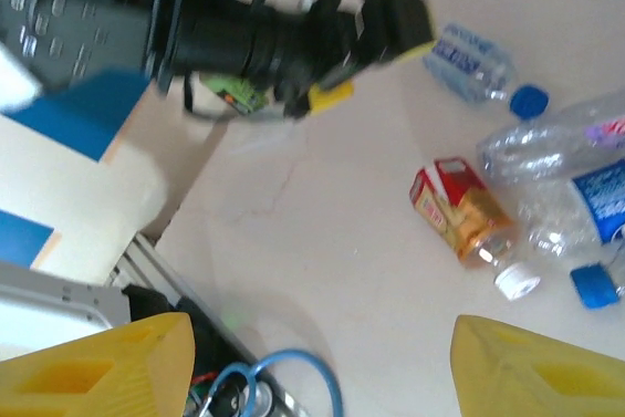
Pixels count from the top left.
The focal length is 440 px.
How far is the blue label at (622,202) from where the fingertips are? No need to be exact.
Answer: Around 0.30 m to the blue label at (622,202).
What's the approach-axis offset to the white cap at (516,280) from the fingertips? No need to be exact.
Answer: Roughly 0.20 m ahead of the tips.
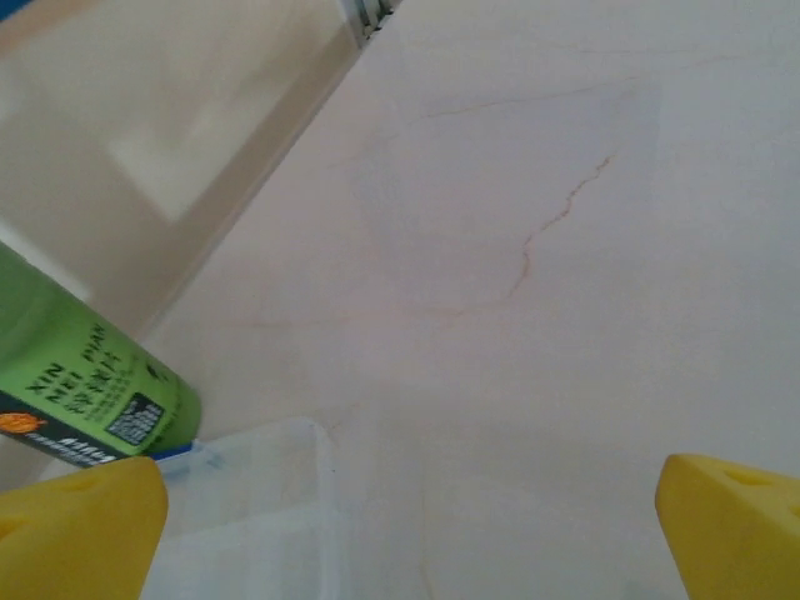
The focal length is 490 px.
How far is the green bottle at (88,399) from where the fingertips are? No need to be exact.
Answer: Around 0.13 m to the green bottle.
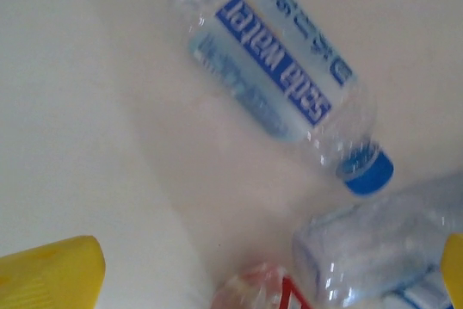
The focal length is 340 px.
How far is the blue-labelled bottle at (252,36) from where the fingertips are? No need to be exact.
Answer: Around 0.11 m to the blue-labelled bottle at (252,36).
